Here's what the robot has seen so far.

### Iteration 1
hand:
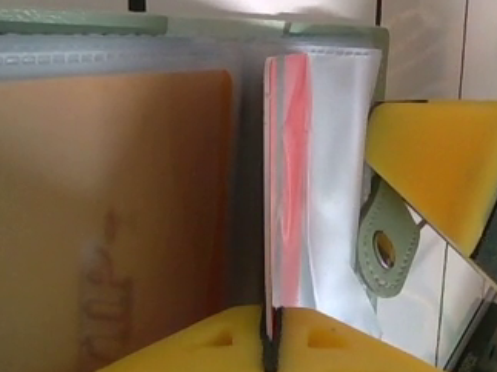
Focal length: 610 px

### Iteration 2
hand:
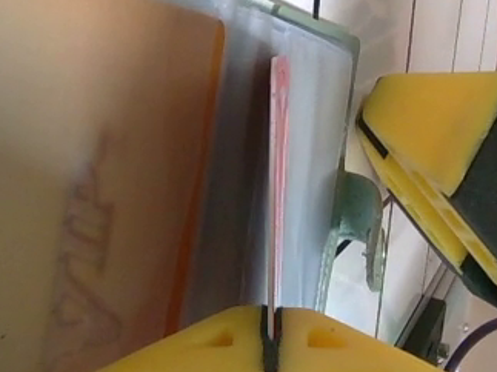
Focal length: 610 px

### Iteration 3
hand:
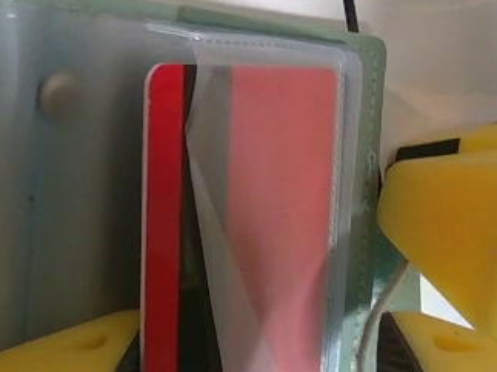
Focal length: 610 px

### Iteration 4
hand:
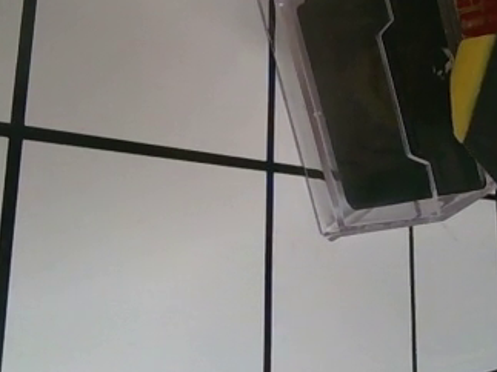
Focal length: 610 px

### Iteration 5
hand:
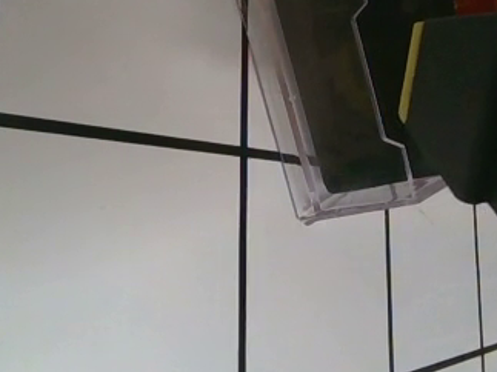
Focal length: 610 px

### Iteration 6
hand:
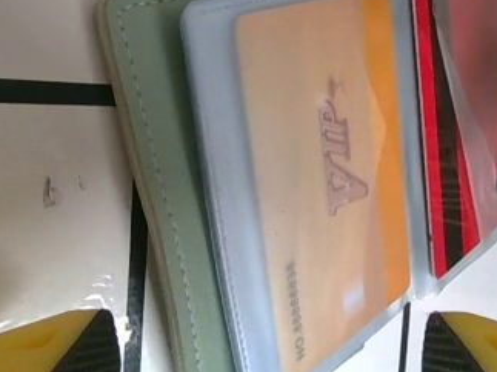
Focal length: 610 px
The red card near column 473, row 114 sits 19 centimetres from the camera.
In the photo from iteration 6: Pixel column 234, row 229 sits 13 centimetres from the camera.
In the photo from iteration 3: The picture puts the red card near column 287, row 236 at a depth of 11 centimetres.
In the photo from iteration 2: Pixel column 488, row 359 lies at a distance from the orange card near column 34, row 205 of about 65 centimetres.
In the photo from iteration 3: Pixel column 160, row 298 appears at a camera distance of 8 centimetres.
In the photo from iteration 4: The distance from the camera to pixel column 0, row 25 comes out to 16 centimetres.
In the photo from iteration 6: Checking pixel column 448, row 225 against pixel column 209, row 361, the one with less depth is pixel column 209, row 361.
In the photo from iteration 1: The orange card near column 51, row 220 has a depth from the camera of 8 centimetres.
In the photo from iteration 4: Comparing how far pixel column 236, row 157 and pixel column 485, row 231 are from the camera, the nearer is pixel column 236, row 157.
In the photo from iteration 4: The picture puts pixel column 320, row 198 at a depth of 26 centimetres.
